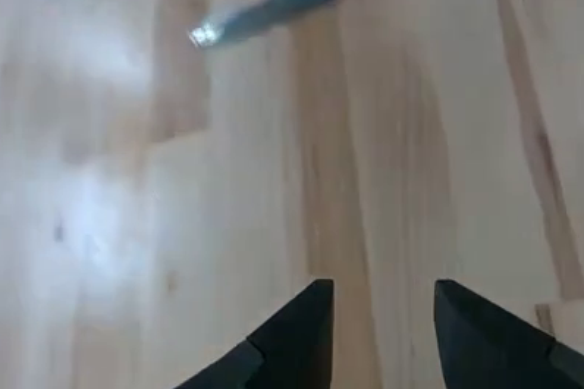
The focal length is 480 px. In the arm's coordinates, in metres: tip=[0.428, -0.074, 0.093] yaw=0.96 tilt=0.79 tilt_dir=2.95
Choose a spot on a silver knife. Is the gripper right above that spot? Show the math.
Silver knife: at (222, 28)
Where the gripper would land: (462, 336)
Gap right in the picture ≈ -0.129 m
Gap up in the picture ≈ 0.192 m
Picture right, in the arm's axes = (cos(yaw), sin(yaw)) = (cos(0.96), sin(0.96)) = (0.574, 0.819)
Picture up, in the arm's axes = (-sin(yaw), cos(yaw)) = (-0.819, 0.574)
Move = gap right · picture right + gap up · picture up = -0.129 · (0.574, 0.819) + 0.192 · (-0.819, 0.574) = (-0.231, 0.005) m
Goal = tip + move = (0.428, -0.074) + (-0.231, 0.005) = (0.197, -0.069) m
Length of the move = √((-0.231)² + 0.005²) = 0.231 m
Lined up (within 0.02 m)? 0.231 ≥ 0.02, so no
